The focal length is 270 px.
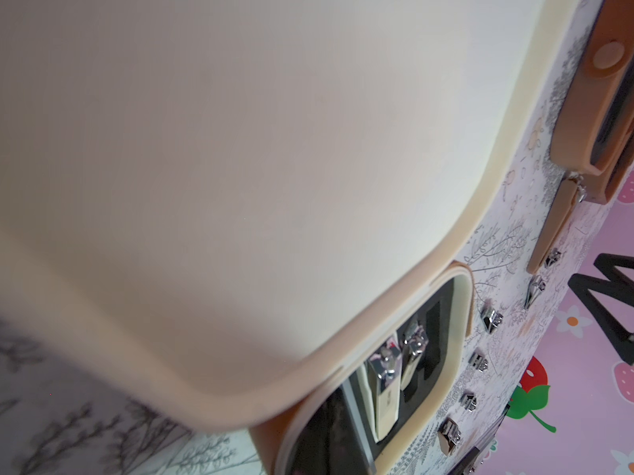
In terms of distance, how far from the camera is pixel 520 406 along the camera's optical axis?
1.873ft

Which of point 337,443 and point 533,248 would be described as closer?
point 337,443

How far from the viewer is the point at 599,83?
142mm

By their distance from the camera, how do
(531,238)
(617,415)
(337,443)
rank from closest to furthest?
(337,443), (531,238), (617,415)

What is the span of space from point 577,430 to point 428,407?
638 millimetres

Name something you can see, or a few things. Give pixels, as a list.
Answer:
- lid (248, 164)

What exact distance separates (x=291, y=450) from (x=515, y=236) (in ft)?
0.642

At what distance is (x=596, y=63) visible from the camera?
142 millimetres

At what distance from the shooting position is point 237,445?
89 millimetres

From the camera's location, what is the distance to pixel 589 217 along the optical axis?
34.4cm

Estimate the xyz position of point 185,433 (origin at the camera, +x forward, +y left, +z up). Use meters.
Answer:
(0.074, 0.036, -0.051)

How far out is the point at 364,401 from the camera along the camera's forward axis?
0.108 meters

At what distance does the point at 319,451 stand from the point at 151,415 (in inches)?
1.65

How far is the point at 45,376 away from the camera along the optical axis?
0.052 meters

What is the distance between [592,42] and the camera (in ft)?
0.469

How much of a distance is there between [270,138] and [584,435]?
80.1 cm

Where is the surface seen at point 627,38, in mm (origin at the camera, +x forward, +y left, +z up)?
(133, -162, 97)

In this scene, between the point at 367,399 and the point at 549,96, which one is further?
the point at 549,96
